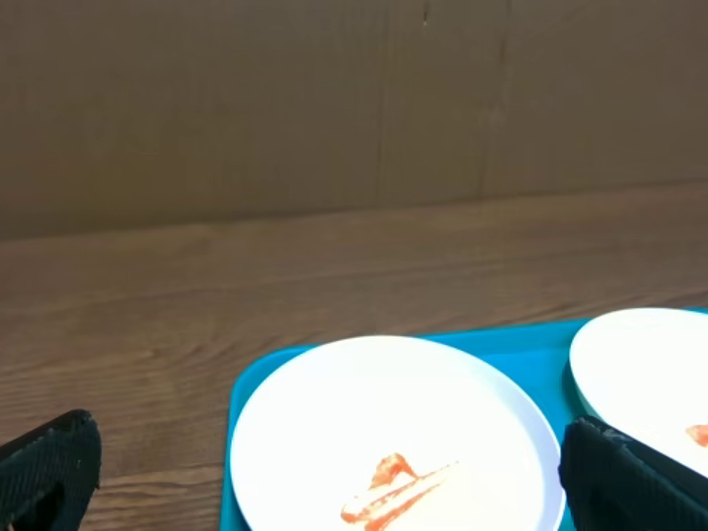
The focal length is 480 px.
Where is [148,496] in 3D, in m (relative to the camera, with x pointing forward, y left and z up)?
(0.268, 0.119, -0.133)

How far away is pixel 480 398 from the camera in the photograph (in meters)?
0.32

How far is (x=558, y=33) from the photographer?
1.865ft

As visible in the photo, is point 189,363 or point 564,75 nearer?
point 189,363

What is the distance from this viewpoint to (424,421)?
1.023ft

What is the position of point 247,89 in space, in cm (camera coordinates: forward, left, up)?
(53.2, 12.1, 19.8)

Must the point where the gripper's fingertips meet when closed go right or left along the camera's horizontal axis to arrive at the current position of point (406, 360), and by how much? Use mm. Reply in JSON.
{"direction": "right", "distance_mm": 43}

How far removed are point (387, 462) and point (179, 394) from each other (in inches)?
6.21

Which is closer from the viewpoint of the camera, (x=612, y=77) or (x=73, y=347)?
(x=73, y=347)

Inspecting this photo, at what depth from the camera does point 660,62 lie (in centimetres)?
61.4

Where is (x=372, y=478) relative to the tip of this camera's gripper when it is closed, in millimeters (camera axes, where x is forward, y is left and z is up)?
(180, -16, -88)

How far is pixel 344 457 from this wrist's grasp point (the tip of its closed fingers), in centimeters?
20.9

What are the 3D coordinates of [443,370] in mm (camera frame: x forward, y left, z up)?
(337, -62, -74)

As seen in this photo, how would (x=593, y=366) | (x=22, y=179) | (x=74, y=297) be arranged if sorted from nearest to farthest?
(x=593, y=366) → (x=74, y=297) → (x=22, y=179)

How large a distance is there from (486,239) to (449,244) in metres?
0.04

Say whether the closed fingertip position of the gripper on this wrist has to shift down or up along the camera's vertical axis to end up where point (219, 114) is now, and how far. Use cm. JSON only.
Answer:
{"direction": "up", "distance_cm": 20.7}

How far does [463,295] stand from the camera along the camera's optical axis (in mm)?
454

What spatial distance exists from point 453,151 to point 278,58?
245 mm

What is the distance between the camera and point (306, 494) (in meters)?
0.26

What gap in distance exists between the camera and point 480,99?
590 millimetres

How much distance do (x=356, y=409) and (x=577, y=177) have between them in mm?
518

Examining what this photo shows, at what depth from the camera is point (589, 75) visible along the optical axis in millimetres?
604

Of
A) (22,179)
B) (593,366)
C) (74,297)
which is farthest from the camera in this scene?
(22,179)

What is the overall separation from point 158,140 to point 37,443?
1.737ft

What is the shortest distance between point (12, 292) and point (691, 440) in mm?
575

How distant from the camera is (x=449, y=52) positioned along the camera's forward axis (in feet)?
1.82
